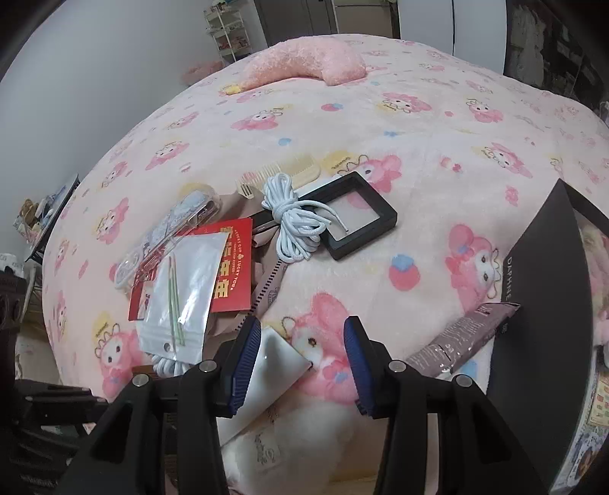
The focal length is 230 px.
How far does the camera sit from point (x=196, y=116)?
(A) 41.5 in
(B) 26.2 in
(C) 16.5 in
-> C
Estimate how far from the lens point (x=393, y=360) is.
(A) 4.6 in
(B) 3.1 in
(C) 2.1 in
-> B
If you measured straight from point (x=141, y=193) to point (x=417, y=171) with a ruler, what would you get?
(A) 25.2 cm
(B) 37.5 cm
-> B
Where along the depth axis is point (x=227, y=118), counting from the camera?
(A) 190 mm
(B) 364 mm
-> B
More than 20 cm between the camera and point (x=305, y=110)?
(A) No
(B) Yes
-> B
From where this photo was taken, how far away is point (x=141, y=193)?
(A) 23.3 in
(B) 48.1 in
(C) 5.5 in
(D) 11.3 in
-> D
